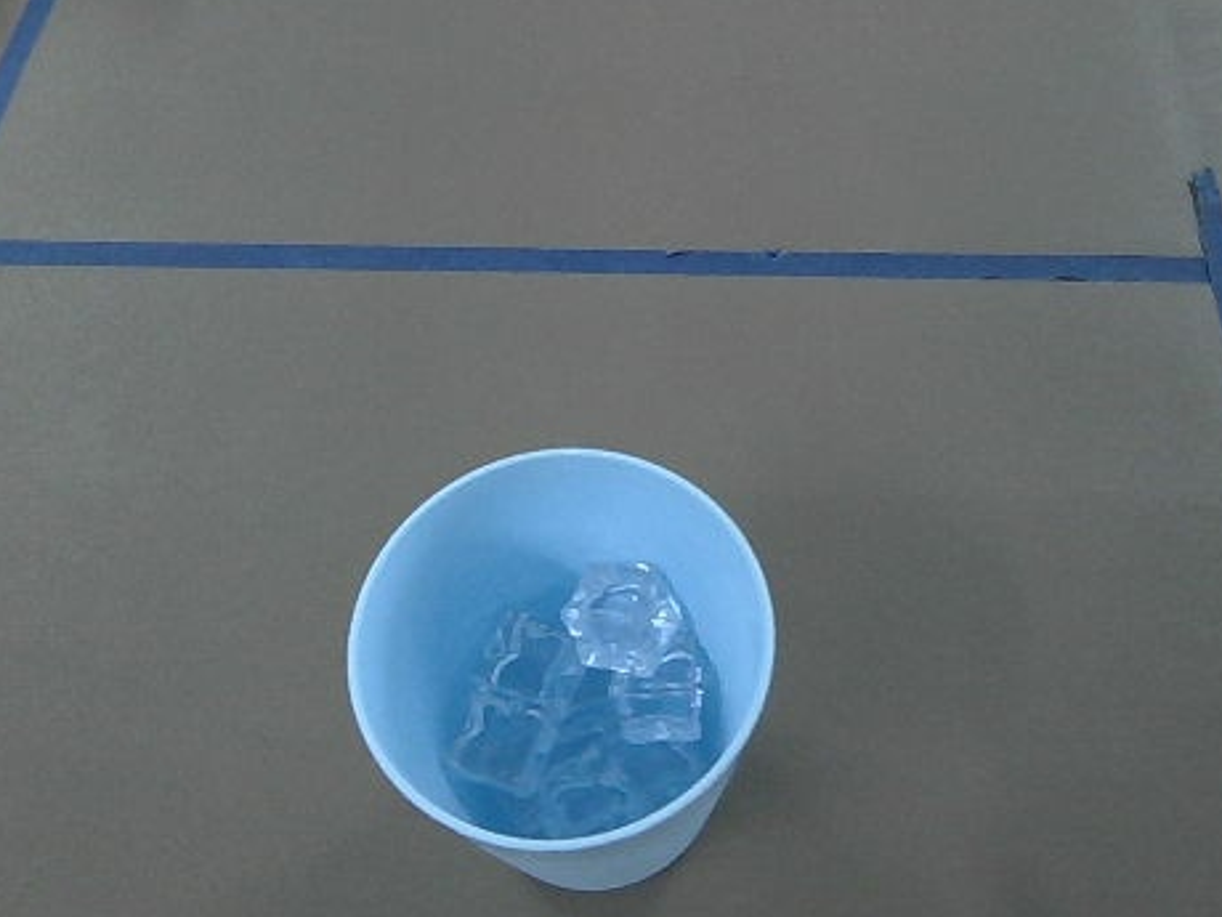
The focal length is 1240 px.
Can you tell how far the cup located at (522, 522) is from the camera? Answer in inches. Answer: Around 10.0 inches
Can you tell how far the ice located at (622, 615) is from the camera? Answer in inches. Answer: Around 10.6 inches
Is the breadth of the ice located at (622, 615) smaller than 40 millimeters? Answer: Yes
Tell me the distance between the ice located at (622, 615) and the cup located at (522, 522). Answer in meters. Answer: Around 0.032 meters
